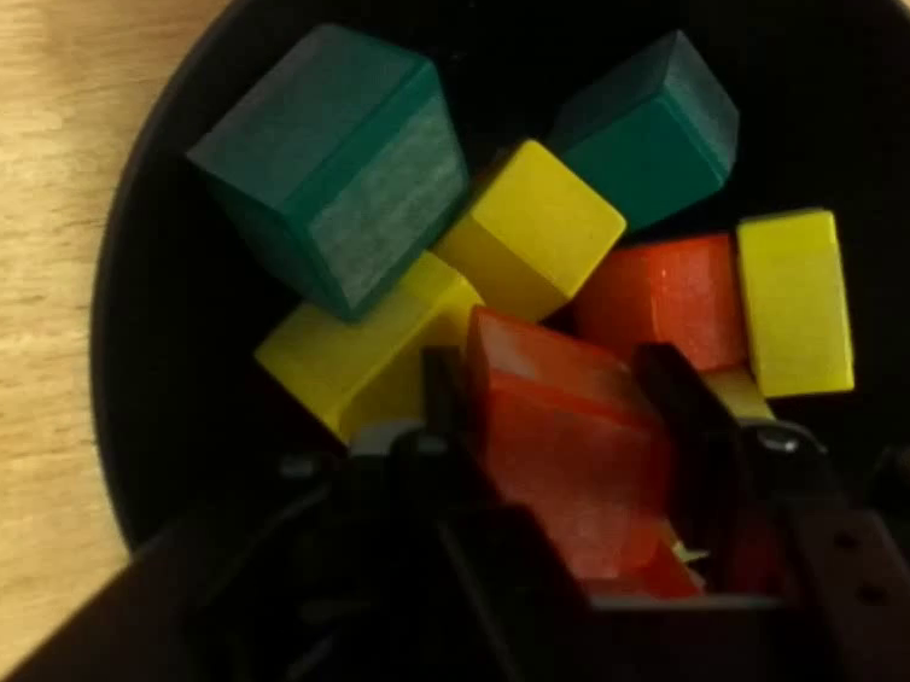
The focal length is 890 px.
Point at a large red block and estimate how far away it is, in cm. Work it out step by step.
Pixel: (659, 293)
Edge pixels: (576, 323), (738, 298)
Size in the image = √((738 - 576)² + (323 - 298)²) = 164 px
Real size ≈ 3.5 cm
Distance from the camera = focal length × real size / size in the image = 890 × 3.5 / 164 = 19.0 cm
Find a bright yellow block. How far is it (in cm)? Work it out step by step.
Pixel: (536, 231)
Edge pixels: (482, 294), (581, 181)
Size in the image = √((581 - 482)² + (294 - 181)²) = 150 px
Real size ≈ 3.1 cm
Distance from the camera = focal length × real size / size in the image = 890 × 3.1 / 150 = 18.4 cm
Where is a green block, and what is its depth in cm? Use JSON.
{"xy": [332, 158], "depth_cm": 15.2}
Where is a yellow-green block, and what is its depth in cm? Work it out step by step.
Pixel: (788, 243)
Edge pixels: (783, 214), (807, 394)
Size in the image = √((807 - 783)² + (394 - 214)²) = 182 px
Real size ≈ 3.7 cm
Distance from the camera = focal length × real size / size in the image = 890 × 3.7 / 182 = 18.1 cm
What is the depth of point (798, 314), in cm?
18.1
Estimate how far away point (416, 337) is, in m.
0.176
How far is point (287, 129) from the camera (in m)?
0.156
